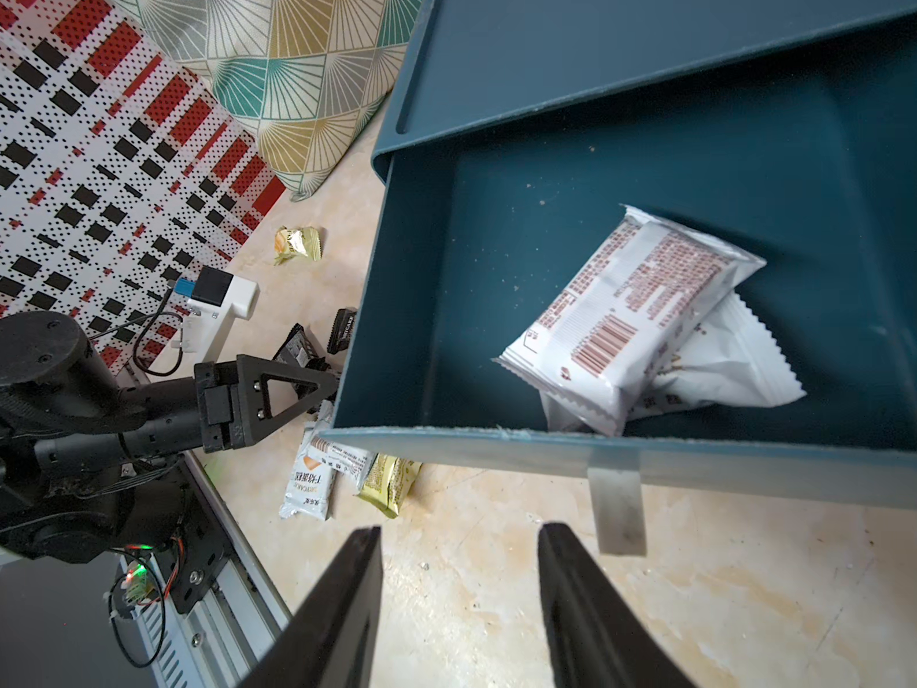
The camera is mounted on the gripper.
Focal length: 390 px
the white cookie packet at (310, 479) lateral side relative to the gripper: left
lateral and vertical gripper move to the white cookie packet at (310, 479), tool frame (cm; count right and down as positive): -14.2, 19.7
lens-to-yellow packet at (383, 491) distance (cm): 32.6
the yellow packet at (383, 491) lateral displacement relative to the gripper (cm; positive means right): -6.1
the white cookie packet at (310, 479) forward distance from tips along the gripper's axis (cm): 21.6
